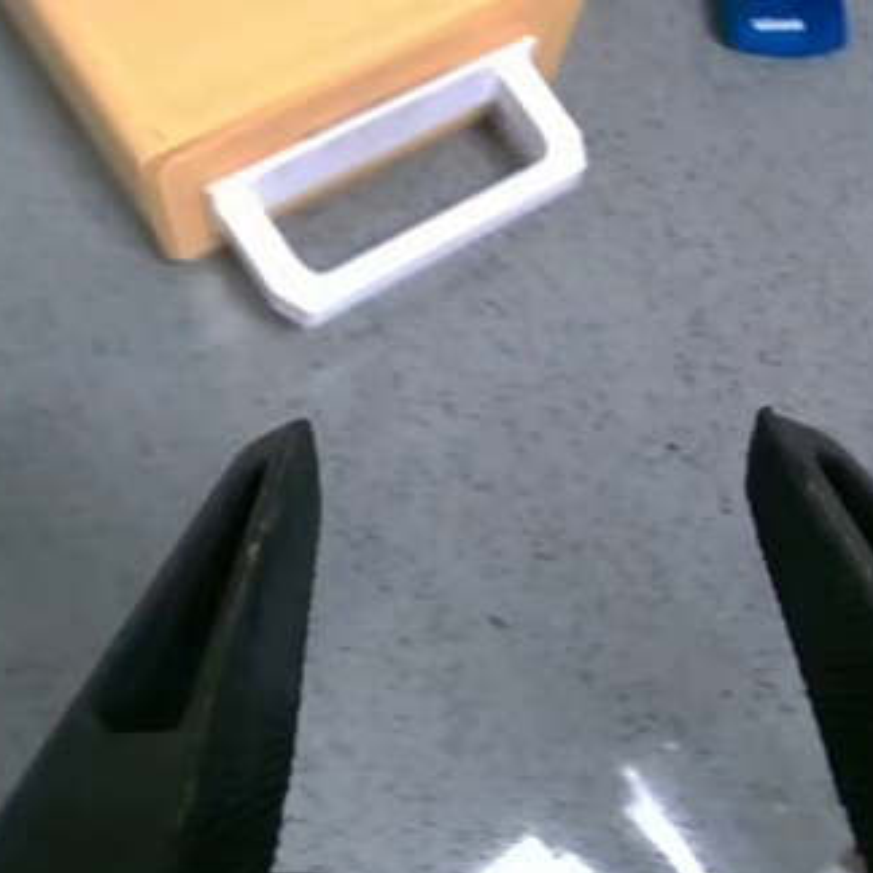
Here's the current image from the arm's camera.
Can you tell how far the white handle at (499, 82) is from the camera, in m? 0.363m
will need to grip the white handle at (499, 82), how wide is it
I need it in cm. 6.2cm
